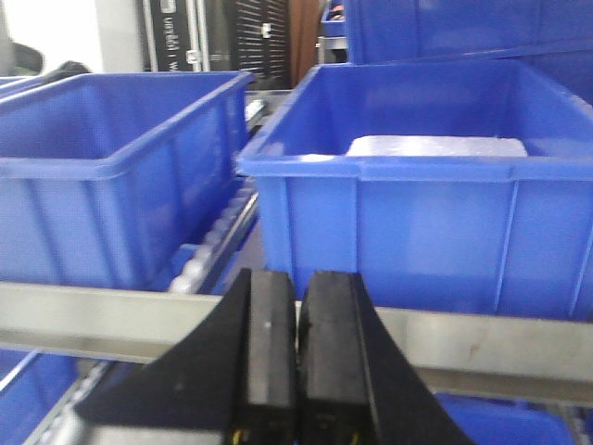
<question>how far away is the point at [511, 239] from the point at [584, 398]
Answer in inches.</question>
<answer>6.8</answer>
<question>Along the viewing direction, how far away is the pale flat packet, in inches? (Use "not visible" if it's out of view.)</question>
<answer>28.6</answer>
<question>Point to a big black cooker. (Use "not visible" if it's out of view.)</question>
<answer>not visible</answer>
